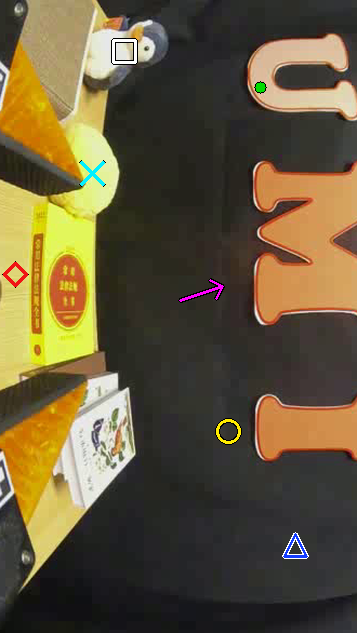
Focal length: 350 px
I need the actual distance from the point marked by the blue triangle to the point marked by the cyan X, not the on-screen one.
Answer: Estimated: 965 millimetres.
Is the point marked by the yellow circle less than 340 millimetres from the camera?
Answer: No.
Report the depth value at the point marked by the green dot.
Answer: Maybe 711 millimetres.
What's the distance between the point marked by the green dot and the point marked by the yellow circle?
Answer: Looks like 827 millimetres.
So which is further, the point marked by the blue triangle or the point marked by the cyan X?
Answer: That's the point marked by the blue triangle.
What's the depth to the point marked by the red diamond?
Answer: Depth: 493 millimetres.
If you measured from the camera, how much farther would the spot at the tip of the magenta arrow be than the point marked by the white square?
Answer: My estimate is 208 millimetres.
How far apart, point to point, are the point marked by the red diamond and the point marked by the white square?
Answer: Approximately 471 millimetres.
